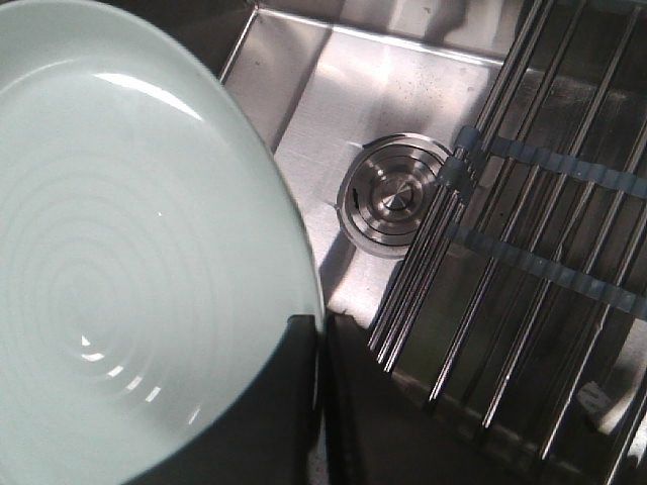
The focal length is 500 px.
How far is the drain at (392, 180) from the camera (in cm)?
52.0
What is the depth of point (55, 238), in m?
0.17
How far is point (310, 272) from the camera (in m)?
0.13
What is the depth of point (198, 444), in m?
0.07
